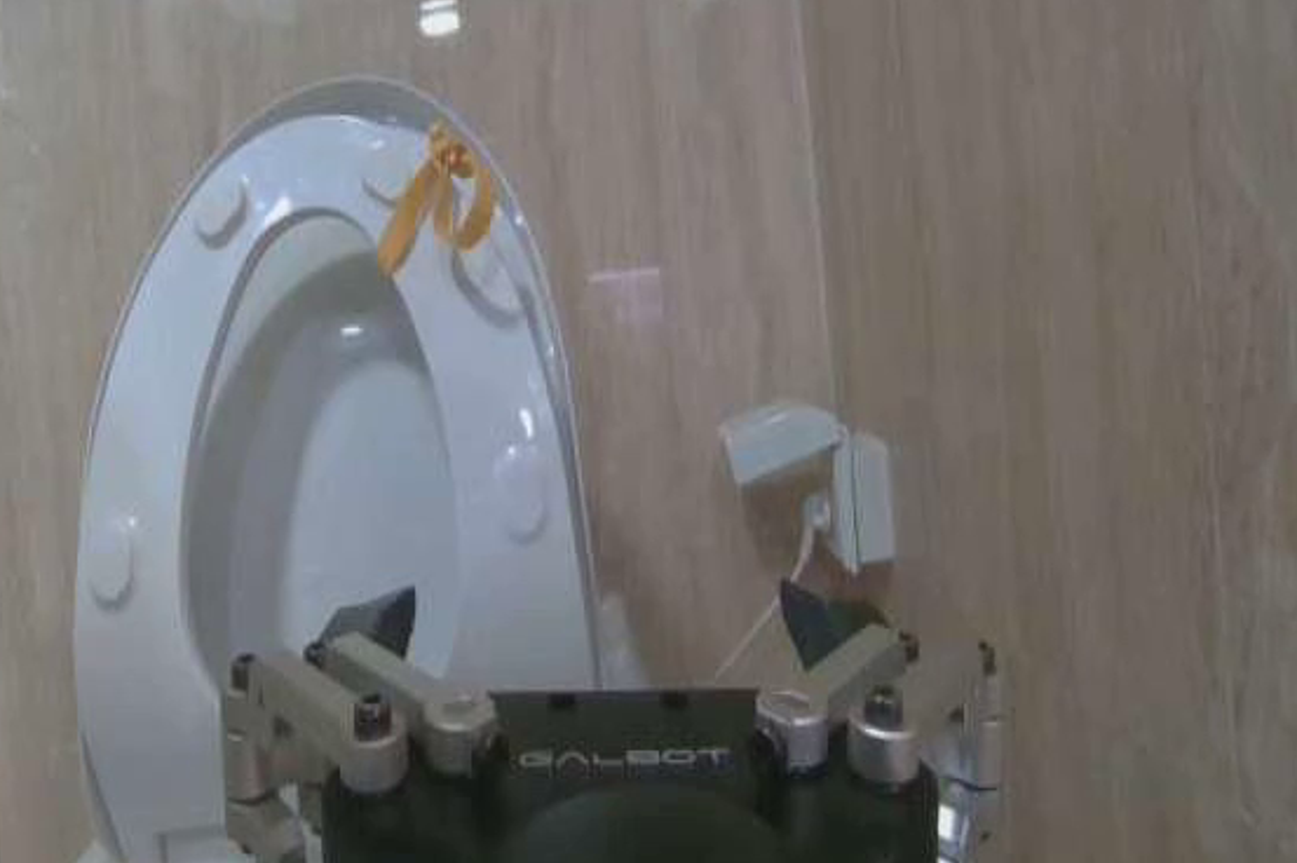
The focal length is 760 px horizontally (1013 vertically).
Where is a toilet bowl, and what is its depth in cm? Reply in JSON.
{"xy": [327, 430], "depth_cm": 63.8}
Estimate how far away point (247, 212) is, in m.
0.583
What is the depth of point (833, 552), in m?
0.821
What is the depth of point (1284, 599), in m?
0.335
